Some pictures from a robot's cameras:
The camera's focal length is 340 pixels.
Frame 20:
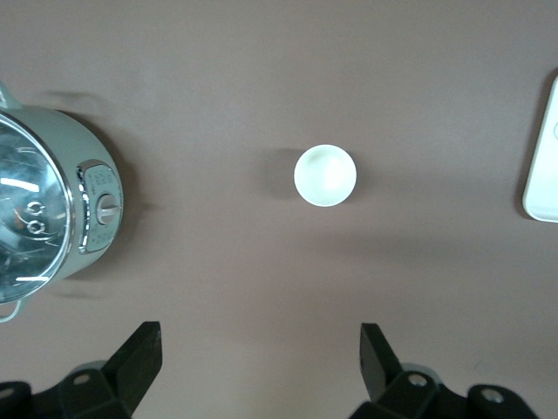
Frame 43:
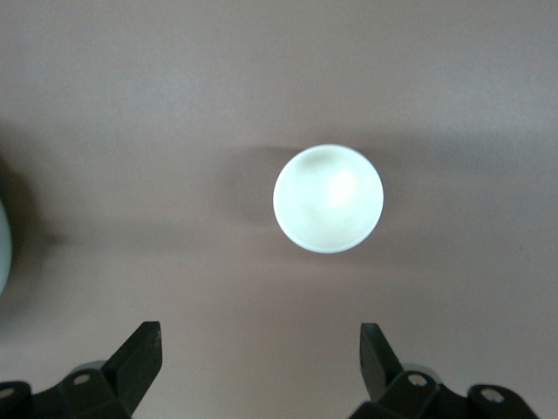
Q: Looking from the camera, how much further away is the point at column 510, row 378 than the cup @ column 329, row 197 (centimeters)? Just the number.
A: 6.4
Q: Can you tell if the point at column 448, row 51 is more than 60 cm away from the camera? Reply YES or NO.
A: NO.
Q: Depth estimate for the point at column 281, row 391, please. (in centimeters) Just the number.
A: 38.0
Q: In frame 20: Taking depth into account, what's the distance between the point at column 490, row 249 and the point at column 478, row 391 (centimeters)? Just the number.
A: 49.6
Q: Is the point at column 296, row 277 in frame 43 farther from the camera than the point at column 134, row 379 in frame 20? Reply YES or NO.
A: YES.
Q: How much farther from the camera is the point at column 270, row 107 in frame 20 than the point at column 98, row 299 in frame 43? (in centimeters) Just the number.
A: 13.4
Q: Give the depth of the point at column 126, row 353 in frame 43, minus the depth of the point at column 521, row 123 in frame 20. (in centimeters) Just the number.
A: -35.7
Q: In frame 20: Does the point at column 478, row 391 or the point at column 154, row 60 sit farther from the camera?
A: point at column 154, row 60
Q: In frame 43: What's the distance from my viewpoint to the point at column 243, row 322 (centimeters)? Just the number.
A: 35.9
